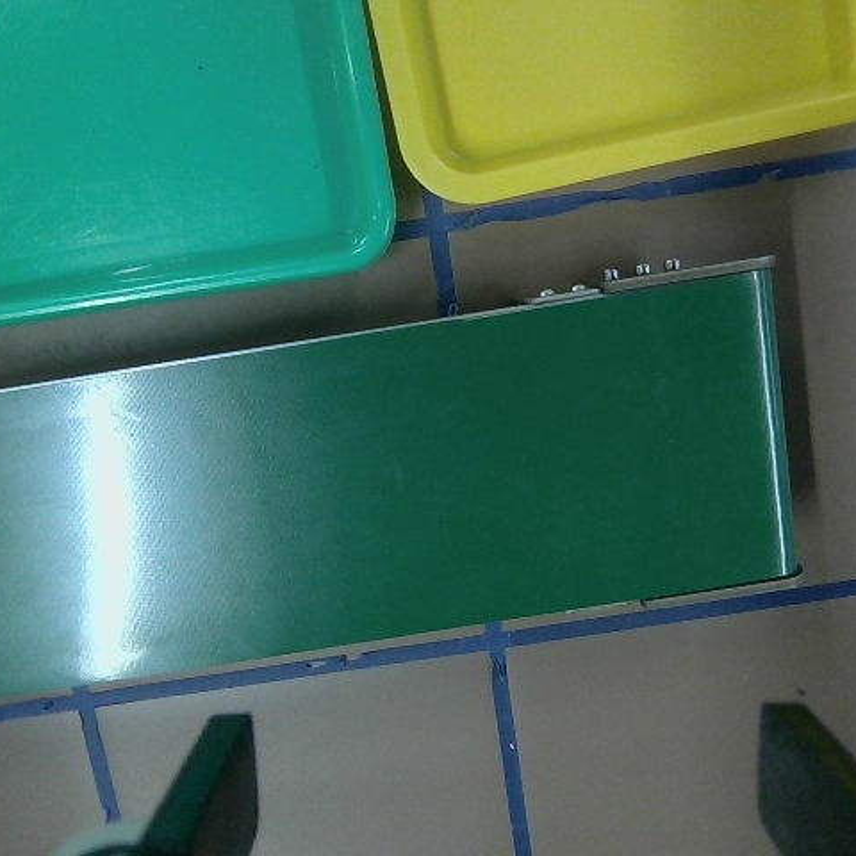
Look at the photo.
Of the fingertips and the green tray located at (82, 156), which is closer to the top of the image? The green tray located at (82, 156)
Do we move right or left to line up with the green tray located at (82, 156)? Left
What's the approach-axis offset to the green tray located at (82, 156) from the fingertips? Approx. 28.9 cm
